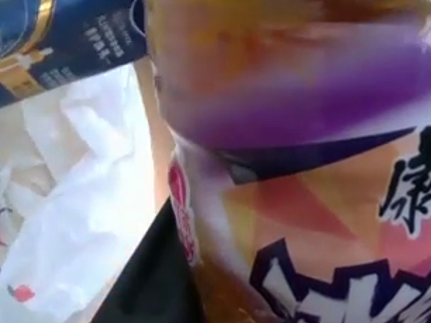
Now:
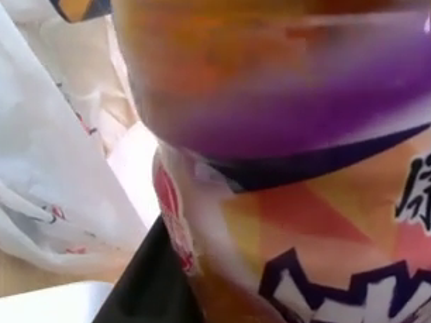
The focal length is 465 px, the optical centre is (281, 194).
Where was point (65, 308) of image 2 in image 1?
out of view
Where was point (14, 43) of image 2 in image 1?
out of view
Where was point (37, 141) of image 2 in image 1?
out of view
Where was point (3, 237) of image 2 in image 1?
out of view
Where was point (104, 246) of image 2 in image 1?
out of view
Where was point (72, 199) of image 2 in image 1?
out of view
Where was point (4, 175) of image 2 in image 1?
out of view
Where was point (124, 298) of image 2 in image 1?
on the gripper
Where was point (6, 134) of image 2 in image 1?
out of view
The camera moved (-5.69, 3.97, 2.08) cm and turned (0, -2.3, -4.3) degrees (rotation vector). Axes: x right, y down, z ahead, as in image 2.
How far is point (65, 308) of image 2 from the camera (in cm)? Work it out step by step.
In image 1: out of view, so can't triangulate
Depth ≈ 11.8 cm
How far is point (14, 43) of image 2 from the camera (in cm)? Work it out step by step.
In image 1: out of view, so can't triangulate
Depth ≈ 15.2 cm
